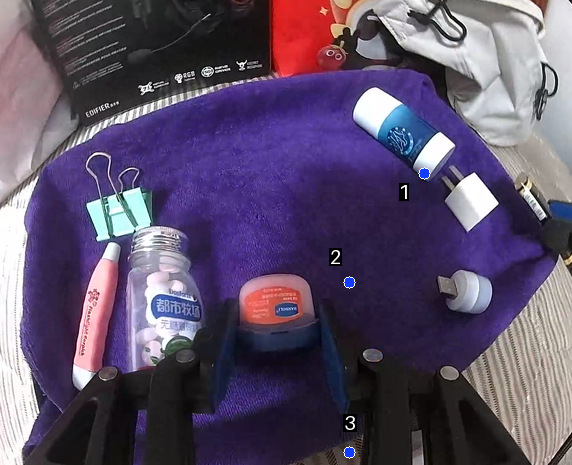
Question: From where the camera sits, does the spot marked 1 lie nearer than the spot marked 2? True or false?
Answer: false

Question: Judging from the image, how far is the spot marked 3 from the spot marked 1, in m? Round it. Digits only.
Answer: 0.18

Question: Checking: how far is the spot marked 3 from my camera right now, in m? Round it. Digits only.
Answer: 0.10

